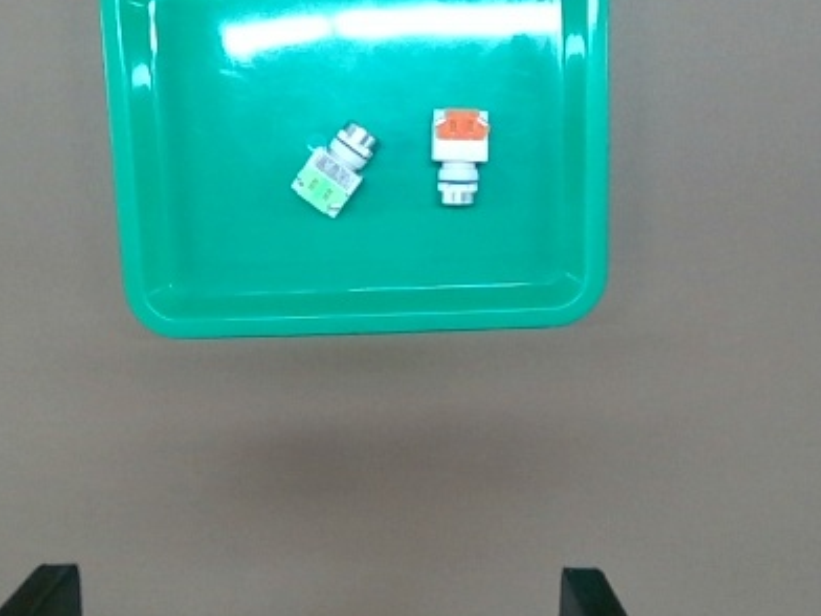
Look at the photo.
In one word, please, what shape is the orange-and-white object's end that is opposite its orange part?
Cylindrical

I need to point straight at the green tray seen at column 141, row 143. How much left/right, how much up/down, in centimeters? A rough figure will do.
left 15; up 12

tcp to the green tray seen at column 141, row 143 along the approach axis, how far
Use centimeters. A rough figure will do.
40

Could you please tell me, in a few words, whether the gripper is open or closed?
It is open.

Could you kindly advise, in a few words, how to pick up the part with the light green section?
Gently grip its opposite sides.

